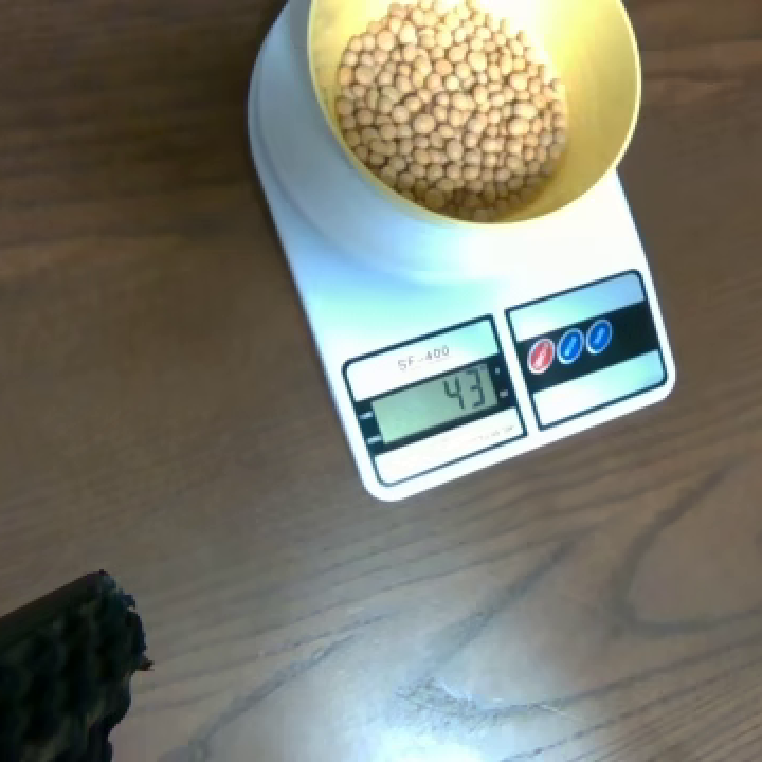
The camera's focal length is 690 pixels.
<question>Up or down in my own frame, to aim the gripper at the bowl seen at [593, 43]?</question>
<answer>up</answer>
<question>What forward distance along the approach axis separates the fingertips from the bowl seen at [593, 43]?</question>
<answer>approximately 22.3cm</answer>
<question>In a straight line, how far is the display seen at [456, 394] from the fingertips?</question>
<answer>approximately 19.8cm</answer>
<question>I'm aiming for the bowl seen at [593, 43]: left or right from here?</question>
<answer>right</answer>
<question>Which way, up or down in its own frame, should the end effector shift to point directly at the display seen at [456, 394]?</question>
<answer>down</answer>
